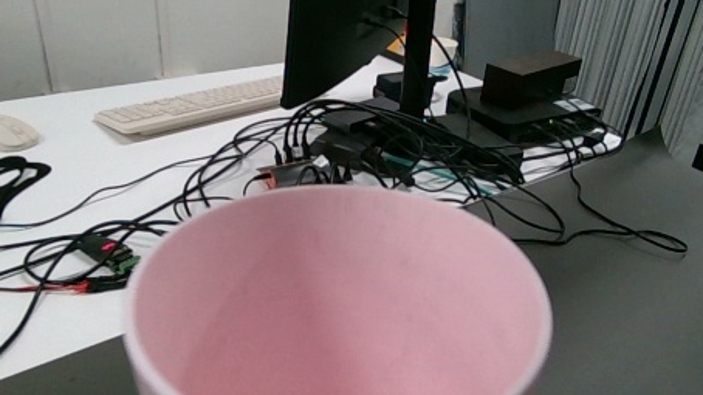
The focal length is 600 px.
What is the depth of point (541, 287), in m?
0.113
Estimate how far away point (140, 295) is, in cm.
10.1
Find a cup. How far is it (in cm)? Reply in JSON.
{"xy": [338, 346], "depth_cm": 15.2}
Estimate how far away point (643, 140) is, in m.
1.157
